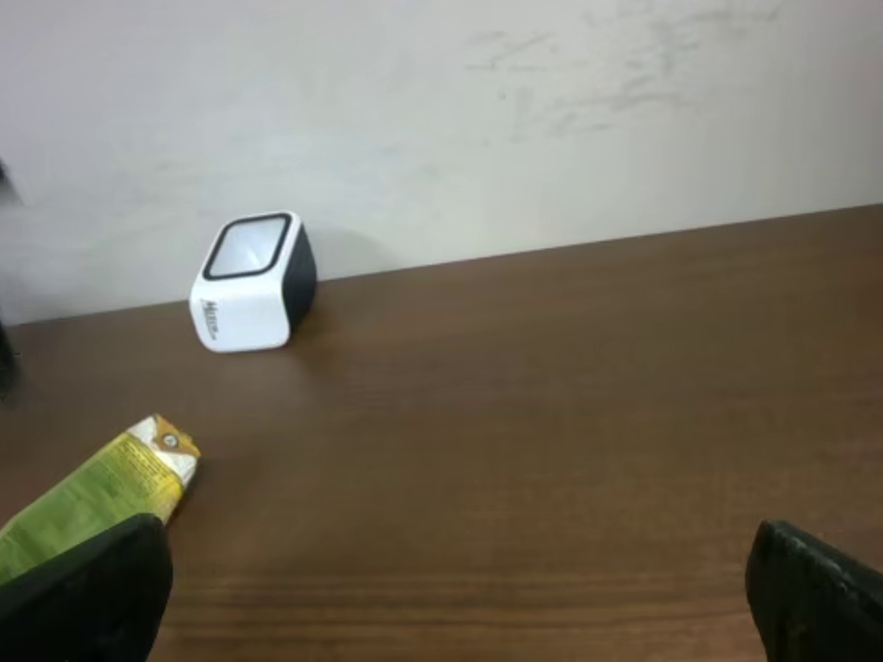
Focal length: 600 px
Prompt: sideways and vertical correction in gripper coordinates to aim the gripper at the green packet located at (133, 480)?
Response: It's 18.4 cm left and 14.7 cm down.

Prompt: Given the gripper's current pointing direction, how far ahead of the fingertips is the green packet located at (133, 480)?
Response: Around 19.7 cm to go.

